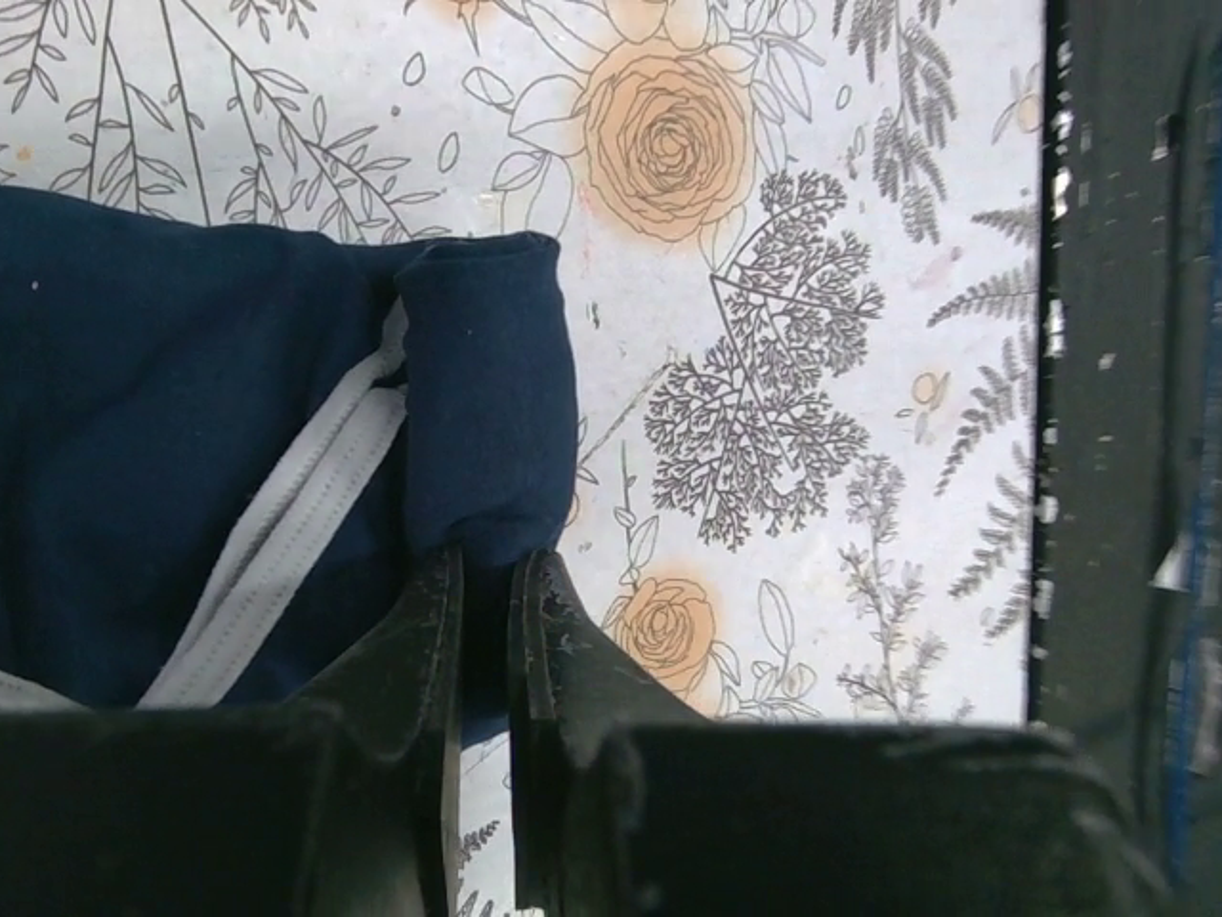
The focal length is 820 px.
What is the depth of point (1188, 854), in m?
0.263
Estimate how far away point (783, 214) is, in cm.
18.2
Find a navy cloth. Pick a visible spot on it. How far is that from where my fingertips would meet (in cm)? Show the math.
Where the fingertips would meet: pixel (499, 571), depth ≈ 14.9 cm
Navy cloth: pixel (77, 358), depth ≈ 12.7 cm
Ahead = object depth - fingertip depth = 12.7 - 14.9 = -2.2 cm
Right of the fingertips ≈ -6.5 cm
Down from the fingertips ≈ -3.6 cm
Distance = sqrt(ahead^2 + right^2 + down^2) = sqrt((-2.2)^2 + (-6.5)^2 + (-3.6)^2) = 7.7 cm
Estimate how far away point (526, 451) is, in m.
0.135
